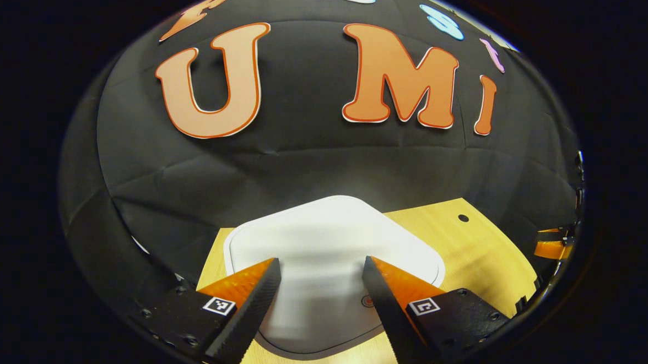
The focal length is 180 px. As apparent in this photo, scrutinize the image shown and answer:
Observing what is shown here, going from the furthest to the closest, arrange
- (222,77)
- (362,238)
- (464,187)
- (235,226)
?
(464,187)
(235,226)
(222,77)
(362,238)

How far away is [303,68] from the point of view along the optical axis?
292 millimetres

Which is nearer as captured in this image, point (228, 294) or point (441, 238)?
point (228, 294)

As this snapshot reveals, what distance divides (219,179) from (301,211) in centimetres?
34.3

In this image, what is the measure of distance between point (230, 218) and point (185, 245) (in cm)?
28.4

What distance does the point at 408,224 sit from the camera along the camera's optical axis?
2.020 ft

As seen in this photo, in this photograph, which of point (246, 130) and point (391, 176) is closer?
point (246, 130)

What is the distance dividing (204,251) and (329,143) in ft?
2.419

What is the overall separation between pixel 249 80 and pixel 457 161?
73.4 cm

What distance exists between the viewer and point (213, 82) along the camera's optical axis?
0.272m

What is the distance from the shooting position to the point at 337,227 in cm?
23.5

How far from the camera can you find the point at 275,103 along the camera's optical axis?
33.2cm

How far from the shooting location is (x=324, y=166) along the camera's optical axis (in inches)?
18.37

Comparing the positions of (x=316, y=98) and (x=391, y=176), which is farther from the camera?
(x=391, y=176)

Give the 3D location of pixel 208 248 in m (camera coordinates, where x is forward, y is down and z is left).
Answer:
(0.605, 0.333, 0.520)

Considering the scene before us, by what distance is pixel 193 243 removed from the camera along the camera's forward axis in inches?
21.59

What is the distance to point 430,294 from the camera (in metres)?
0.068

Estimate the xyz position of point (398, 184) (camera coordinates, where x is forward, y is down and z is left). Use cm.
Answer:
(56.9, 0.7, -25.9)

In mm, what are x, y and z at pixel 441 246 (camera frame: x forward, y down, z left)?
(482, 254, -423)

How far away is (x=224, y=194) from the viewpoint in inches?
19.41

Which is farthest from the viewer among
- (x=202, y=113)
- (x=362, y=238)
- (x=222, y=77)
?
(x=202, y=113)

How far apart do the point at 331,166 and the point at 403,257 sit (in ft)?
1.103

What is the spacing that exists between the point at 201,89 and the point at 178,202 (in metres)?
0.415
